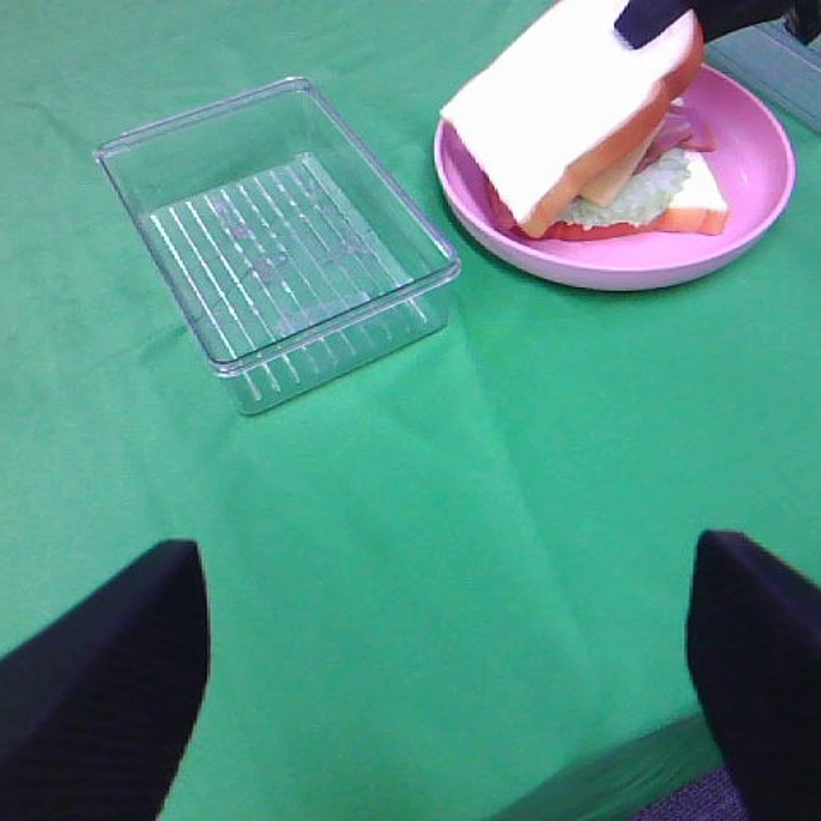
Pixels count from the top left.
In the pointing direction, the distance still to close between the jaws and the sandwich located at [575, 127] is 35.3 cm.
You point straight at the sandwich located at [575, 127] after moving 7.3 cm to the right and 3.6 cm up.
